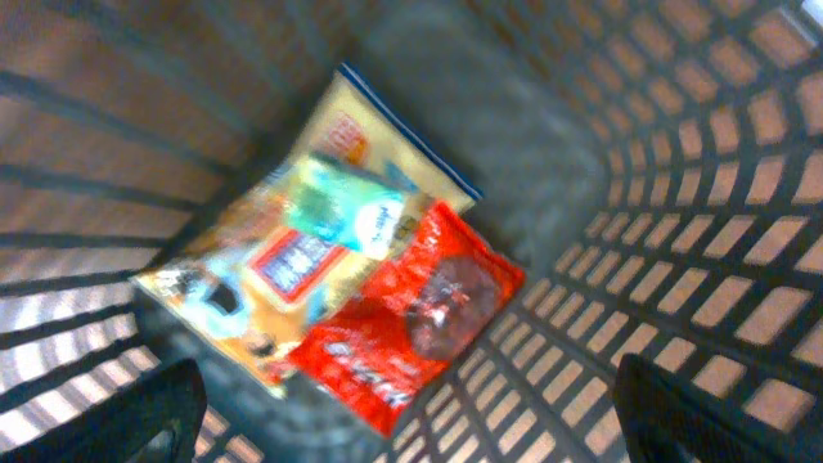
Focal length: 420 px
Query: left or right of the jaws: the shiny red packet
Result: Left
Query: How far past the fingertips, in the pointing direction, is the shiny red packet?
Result: 6.1 inches
